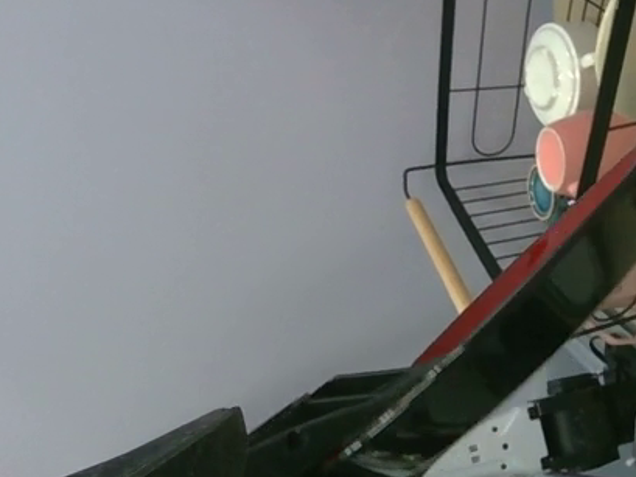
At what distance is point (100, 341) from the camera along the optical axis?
0.854m

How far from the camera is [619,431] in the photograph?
62.1 centimetres

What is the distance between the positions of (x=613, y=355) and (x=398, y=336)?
29.7cm

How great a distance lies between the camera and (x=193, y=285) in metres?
0.845

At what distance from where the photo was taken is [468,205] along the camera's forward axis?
0.853 meters

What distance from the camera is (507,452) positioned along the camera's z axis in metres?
0.612

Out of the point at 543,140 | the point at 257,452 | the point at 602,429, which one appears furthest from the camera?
the point at 602,429

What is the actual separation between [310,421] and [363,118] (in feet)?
1.834

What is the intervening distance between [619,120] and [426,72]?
0.364m

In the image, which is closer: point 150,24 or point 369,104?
point 150,24

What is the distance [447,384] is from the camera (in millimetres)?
274

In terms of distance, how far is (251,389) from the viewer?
2.976ft

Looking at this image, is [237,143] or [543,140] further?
[237,143]

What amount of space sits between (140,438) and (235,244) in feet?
0.938

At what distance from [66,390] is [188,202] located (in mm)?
276

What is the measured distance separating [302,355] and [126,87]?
385 millimetres

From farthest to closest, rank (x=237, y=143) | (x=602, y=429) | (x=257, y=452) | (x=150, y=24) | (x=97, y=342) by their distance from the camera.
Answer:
(x=97, y=342)
(x=237, y=143)
(x=150, y=24)
(x=602, y=429)
(x=257, y=452)

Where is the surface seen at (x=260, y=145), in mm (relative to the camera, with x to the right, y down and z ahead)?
(-62, -107, 799)

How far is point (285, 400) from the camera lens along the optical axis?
0.919m

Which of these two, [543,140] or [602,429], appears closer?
[543,140]

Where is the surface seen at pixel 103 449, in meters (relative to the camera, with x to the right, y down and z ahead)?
(-0.262, 0.265, 0.905)

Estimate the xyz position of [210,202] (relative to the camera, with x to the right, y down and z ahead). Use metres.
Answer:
(-0.119, -0.041, 0.813)

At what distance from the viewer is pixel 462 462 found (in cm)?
61.2
